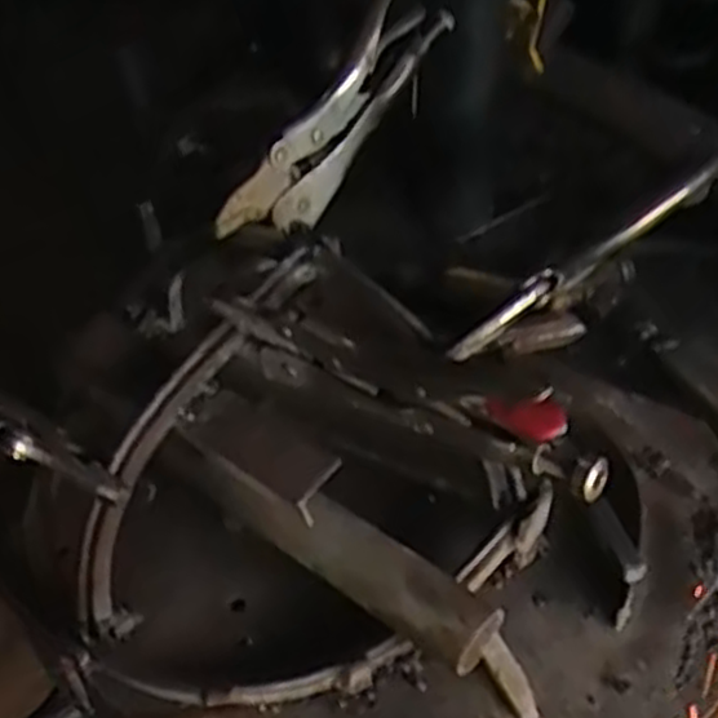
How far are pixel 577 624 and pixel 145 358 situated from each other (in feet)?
0.79

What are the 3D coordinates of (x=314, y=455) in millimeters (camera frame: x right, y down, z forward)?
(-18, 39, 391)

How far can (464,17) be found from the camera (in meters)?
0.54

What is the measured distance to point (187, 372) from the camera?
407mm

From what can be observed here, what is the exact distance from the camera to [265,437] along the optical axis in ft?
1.31

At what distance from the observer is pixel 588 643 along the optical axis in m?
0.43

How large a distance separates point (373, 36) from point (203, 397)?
0.20m

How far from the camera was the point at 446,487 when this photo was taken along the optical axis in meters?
0.49

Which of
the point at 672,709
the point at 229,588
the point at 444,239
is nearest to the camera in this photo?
the point at 672,709

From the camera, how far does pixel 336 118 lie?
0.48m

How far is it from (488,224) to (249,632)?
0.34m

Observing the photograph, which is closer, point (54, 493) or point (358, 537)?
point (358, 537)

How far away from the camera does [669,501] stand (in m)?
0.48

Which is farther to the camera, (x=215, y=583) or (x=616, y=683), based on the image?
(x=215, y=583)

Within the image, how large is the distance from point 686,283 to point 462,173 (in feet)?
0.51

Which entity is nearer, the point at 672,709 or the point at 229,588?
the point at 672,709

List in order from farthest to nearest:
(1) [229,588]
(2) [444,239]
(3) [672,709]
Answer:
(2) [444,239] > (1) [229,588] > (3) [672,709]

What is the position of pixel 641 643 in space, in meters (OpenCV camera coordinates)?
(0.126, 0.128, 0.433)

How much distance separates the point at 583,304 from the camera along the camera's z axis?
58.1cm

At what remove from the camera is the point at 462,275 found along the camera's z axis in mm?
598

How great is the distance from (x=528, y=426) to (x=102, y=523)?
183 mm

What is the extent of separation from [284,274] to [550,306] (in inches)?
7.47

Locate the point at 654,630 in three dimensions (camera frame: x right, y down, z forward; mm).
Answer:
(134, 123, 437)
